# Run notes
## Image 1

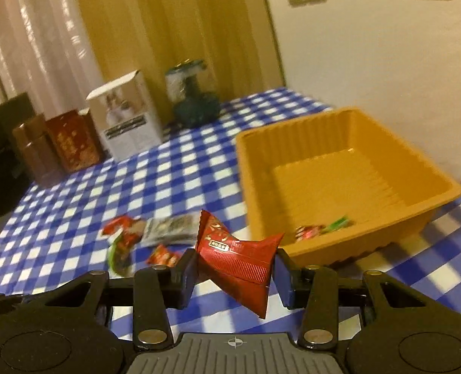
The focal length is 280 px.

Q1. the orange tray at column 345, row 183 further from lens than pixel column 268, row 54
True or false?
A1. False

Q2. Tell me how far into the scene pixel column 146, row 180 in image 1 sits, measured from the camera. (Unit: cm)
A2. 54.9 centimeters

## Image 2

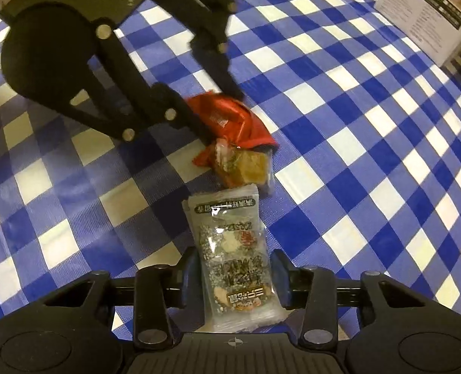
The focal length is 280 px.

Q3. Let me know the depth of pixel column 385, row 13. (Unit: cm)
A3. 30.2 centimeters

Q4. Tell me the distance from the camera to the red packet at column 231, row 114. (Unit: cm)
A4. 17.2 centimeters

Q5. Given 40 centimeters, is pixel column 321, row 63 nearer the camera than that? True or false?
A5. True

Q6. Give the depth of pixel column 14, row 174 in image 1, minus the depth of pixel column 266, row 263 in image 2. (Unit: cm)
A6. 68.0 centimeters

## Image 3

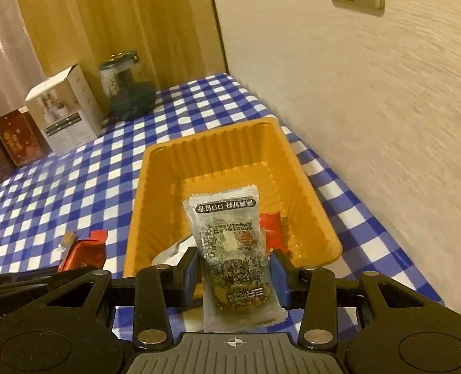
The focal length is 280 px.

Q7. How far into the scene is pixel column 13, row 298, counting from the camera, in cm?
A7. 8.6 centimeters

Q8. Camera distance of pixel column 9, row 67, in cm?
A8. 115.2 centimeters

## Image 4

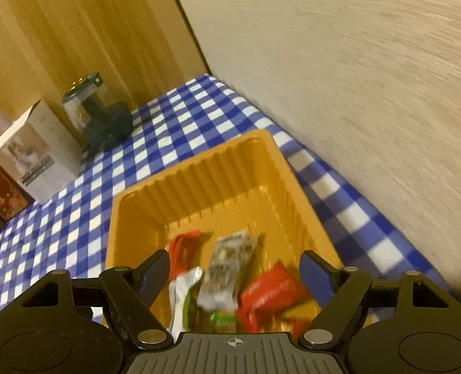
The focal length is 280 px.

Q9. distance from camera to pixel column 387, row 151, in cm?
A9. 21.1 centimeters

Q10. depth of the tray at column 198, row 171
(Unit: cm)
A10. 34.0 centimeters

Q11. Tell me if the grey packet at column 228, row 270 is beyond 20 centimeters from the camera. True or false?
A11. True

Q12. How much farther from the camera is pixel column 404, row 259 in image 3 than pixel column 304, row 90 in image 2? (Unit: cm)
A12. 5.8 centimeters

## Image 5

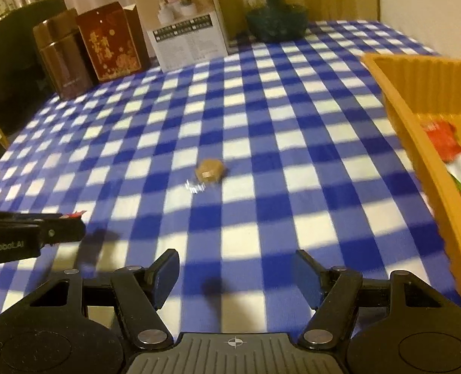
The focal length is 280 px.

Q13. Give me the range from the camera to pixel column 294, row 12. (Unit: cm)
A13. 45.5 centimeters

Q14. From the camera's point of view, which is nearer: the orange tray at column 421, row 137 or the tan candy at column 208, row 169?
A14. The orange tray

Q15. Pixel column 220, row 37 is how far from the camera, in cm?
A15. 46.7 centimeters

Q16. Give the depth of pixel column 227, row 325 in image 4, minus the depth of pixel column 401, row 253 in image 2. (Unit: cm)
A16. 5.5 centimeters

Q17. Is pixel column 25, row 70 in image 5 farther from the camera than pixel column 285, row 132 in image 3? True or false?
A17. True

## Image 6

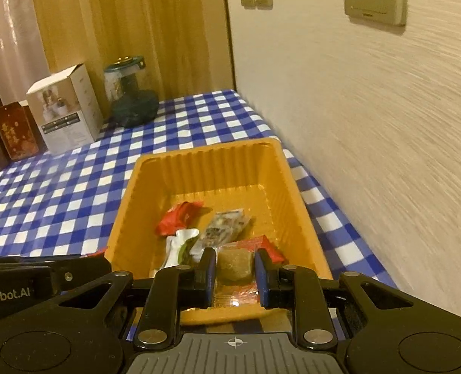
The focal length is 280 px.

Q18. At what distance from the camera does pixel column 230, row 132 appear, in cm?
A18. 58.2 centimeters

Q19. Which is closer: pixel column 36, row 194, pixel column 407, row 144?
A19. Pixel column 407, row 144

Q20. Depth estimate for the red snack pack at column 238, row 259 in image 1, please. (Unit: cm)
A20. 13.4 centimeters

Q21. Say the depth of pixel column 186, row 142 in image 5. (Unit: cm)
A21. 31.3 centimeters

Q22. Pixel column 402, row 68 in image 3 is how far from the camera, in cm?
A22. 20.7 centimeters

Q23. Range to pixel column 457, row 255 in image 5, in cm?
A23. 12.6 centimeters

